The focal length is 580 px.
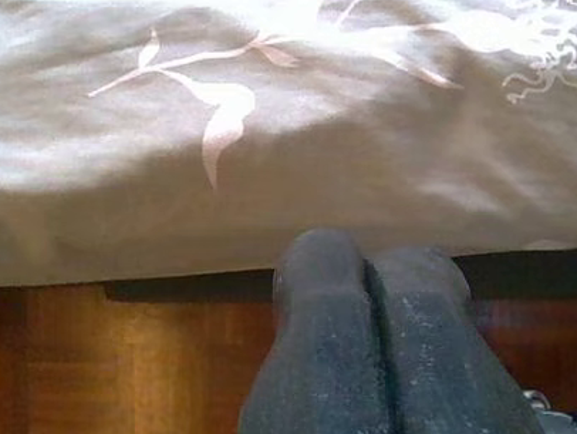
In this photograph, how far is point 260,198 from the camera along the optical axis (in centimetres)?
30.7

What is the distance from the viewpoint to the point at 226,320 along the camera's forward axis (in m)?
0.758

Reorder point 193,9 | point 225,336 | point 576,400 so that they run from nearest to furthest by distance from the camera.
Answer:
point 193,9 → point 576,400 → point 225,336

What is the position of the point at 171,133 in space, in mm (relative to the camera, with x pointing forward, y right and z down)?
(296, -59, -42)

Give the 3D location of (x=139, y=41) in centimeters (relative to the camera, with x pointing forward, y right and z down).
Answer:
(30.2, -7.6, -9.0)

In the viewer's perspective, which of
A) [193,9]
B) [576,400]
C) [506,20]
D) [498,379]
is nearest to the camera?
[498,379]

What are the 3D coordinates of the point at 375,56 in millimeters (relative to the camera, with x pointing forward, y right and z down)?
(270, 41, -75)

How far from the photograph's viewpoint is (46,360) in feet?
2.696

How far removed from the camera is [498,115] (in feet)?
0.874

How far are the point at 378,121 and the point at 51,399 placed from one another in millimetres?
727

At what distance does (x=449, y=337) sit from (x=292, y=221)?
0.836 ft

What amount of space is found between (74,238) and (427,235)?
20.5 centimetres

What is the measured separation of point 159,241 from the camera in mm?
343

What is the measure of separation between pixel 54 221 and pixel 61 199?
0.062 ft

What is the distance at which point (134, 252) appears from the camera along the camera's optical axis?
0.354m

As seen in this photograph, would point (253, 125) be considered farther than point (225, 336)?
No

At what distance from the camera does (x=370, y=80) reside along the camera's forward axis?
270 millimetres

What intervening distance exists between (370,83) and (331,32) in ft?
0.104

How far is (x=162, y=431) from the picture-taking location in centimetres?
77.5

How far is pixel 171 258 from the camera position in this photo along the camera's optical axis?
0.357m

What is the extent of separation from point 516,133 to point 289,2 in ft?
0.417

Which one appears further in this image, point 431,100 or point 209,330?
point 209,330

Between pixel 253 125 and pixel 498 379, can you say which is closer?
pixel 498 379
